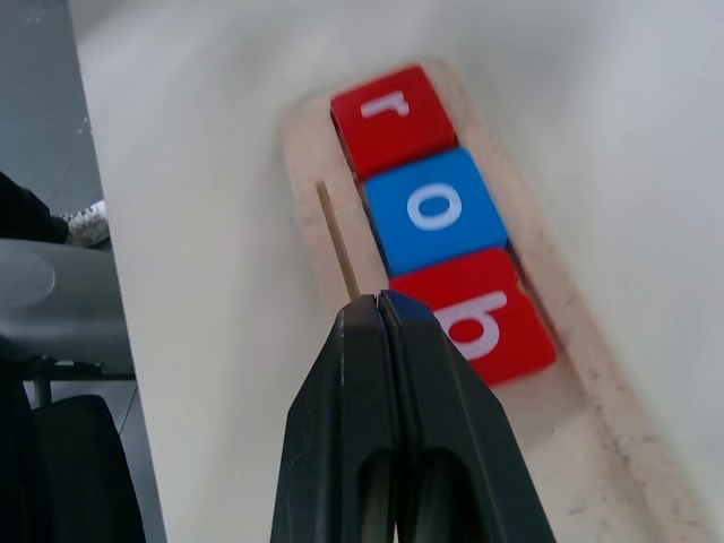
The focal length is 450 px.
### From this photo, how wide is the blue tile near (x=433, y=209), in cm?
3.4

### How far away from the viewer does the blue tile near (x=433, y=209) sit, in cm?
13.0

